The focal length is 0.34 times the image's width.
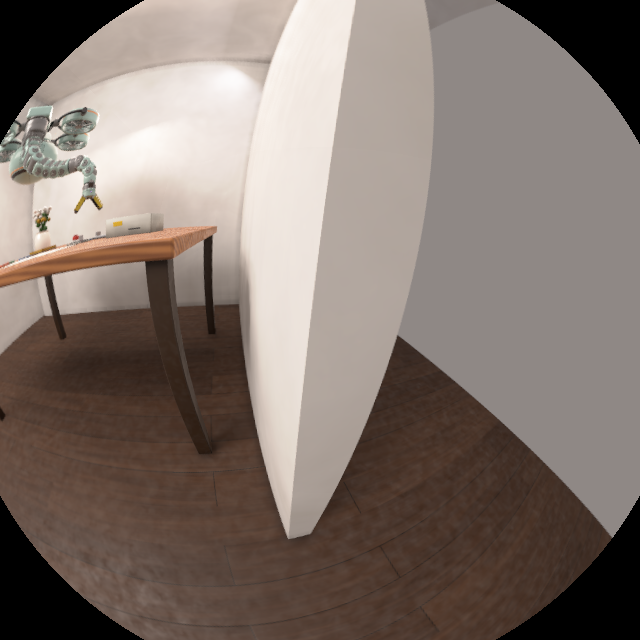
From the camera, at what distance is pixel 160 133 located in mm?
1023

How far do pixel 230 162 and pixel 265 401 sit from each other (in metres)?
1.920

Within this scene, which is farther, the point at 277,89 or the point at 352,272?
the point at 277,89

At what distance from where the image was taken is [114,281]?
140.0 cm

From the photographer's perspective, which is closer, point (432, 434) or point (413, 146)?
point (413, 146)

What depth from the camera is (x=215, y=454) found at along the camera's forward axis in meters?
0.651

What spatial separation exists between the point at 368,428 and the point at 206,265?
50.80 inches

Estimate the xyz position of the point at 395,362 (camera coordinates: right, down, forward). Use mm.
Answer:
(510, 287, 1408)

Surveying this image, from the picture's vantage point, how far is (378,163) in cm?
9.7

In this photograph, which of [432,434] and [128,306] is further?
[128,306]

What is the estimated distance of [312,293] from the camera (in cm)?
11.9

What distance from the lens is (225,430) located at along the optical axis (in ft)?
2.512

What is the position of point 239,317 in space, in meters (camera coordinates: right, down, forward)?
(-0.666, -0.021, 1.738)

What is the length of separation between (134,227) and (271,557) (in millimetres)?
1175

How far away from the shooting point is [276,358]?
23.1 cm

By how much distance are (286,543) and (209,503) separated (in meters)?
0.274

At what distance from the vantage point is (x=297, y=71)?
0.478ft

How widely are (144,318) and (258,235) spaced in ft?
5.825

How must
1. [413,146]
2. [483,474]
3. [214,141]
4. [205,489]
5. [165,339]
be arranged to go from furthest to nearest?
[214,141] → [483,474] → [205,489] → [165,339] → [413,146]

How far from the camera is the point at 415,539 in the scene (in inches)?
15.94

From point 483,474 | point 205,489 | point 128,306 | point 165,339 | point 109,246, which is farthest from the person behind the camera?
point 128,306

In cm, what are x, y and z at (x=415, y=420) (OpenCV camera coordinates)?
(46.9, 49.4, 93.4)

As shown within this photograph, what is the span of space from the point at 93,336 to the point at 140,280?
0.684 m
